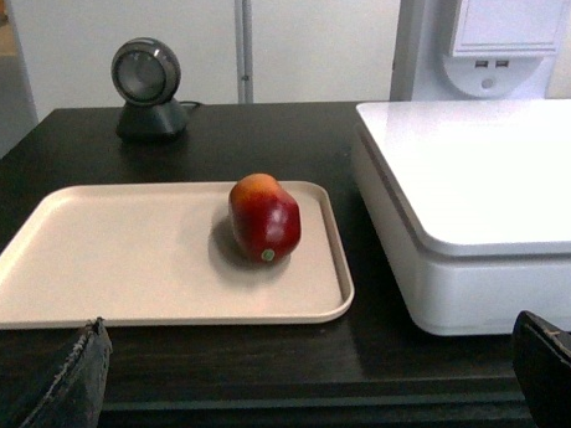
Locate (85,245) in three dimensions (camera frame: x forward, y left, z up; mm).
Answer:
(470, 191, -29)

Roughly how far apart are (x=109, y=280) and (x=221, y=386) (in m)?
0.15

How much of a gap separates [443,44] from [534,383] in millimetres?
559

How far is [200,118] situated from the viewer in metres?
0.78

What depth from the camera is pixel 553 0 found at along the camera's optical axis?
0.55m

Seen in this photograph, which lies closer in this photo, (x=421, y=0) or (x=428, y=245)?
(x=428, y=245)

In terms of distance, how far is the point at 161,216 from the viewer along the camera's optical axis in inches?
20.24

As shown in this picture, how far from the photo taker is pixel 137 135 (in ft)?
2.27

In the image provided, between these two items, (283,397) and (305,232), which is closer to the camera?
(283,397)

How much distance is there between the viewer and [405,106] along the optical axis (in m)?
0.54

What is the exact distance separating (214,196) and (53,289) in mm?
196

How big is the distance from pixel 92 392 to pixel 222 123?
695mm

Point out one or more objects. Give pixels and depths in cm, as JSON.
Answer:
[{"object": "mango", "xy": [265, 220], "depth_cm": 41.5}]

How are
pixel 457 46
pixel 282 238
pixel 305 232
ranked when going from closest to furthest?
pixel 282 238 → pixel 305 232 → pixel 457 46

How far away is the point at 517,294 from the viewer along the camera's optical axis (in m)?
0.33

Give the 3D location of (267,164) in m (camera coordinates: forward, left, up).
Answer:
(0.631, 0.023, 0.063)

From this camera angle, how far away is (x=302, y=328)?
37.7 cm

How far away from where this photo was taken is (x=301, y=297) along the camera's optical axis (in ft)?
1.33
